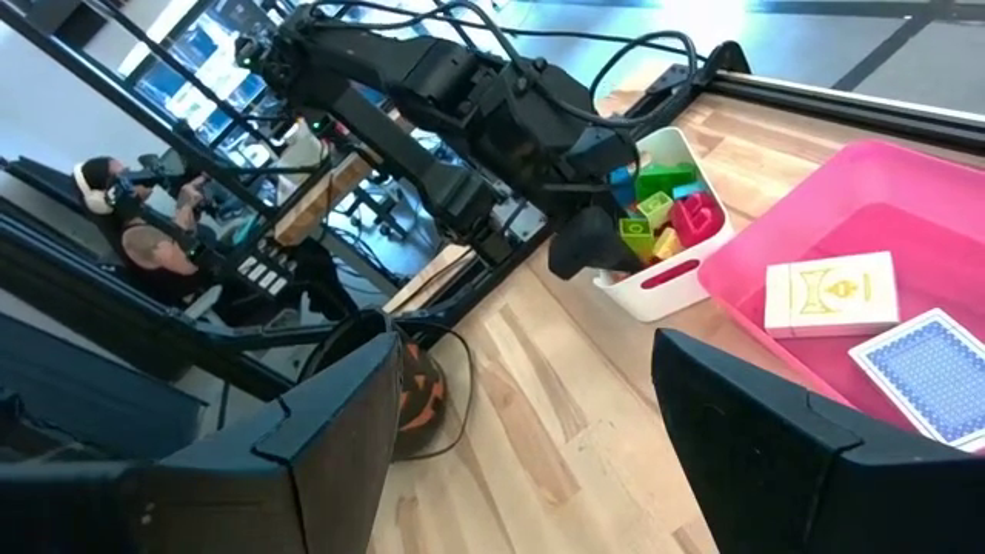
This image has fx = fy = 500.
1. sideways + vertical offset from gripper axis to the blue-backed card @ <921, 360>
To line the gripper up with the blue-backed card @ <921, 360> in its own frame, it should move 28.8 centimeters to the right and 12.3 centimeters down.
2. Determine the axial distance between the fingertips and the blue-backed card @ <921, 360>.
Estimated 20.6 centimeters.
